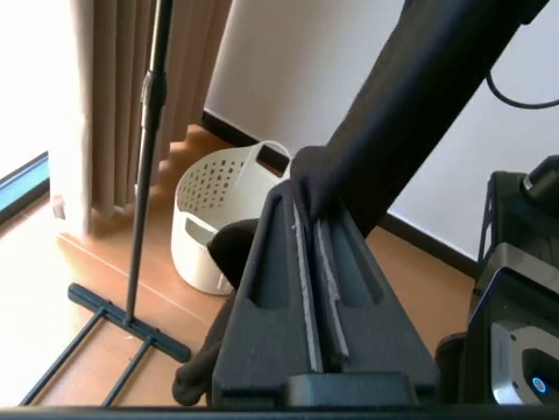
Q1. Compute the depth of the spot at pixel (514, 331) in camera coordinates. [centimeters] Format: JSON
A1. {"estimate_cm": 46}

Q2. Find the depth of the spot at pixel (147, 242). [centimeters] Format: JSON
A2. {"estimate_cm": 132}

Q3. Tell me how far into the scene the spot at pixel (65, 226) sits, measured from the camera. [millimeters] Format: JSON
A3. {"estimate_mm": 1255}

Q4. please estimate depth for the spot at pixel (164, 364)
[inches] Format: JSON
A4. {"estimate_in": 42}

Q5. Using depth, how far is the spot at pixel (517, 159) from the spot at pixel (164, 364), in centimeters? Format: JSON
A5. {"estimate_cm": 139}

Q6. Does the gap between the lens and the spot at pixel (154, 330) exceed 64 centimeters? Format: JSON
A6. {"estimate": true}

